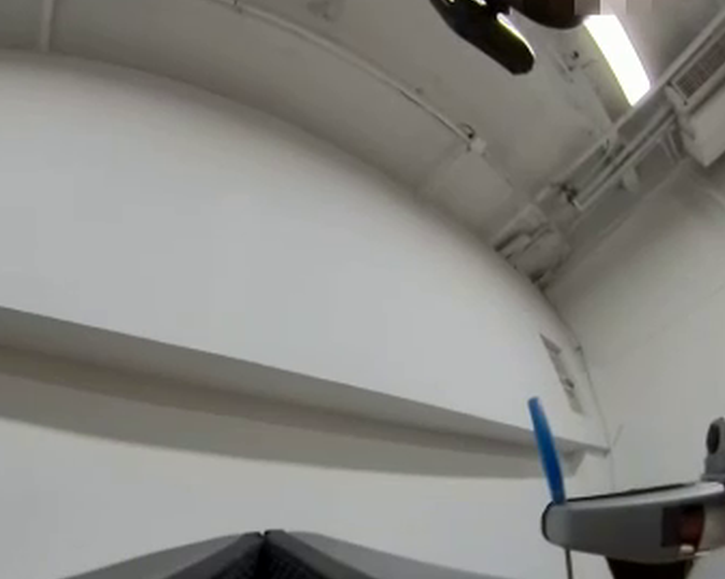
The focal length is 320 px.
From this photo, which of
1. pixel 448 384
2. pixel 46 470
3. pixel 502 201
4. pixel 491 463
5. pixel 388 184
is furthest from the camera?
pixel 502 201

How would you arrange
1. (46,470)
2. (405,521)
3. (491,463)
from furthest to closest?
1. (491,463)
2. (405,521)
3. (46,470)

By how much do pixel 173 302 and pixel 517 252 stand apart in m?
2.83

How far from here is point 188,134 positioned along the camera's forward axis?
3.566 feet

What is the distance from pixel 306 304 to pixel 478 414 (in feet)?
2.22

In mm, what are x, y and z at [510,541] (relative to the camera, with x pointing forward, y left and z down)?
(1071, -667, 922)

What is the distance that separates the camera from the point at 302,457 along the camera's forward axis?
0.71 metres

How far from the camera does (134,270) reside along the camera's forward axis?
0.56m

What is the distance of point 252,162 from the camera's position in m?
1.20

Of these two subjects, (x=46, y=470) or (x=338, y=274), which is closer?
(x=46, y=470)

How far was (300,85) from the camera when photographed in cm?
166.1

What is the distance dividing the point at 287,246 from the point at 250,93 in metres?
1.19

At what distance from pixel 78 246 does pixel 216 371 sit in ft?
1.31

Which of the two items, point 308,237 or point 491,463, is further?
point 491,463

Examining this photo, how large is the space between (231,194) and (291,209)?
219 mm

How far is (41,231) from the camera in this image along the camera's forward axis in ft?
1.55

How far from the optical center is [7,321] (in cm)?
35.4

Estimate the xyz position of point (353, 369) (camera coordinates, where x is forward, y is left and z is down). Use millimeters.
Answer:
(779, 16, 189)

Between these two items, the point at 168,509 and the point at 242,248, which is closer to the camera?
the point at 168,509

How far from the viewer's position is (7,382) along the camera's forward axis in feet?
1.19

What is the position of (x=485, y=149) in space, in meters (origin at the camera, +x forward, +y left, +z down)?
(2.019, -0.742, -0.831)

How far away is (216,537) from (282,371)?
37.4 centimetres

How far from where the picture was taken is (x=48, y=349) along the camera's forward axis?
436mm
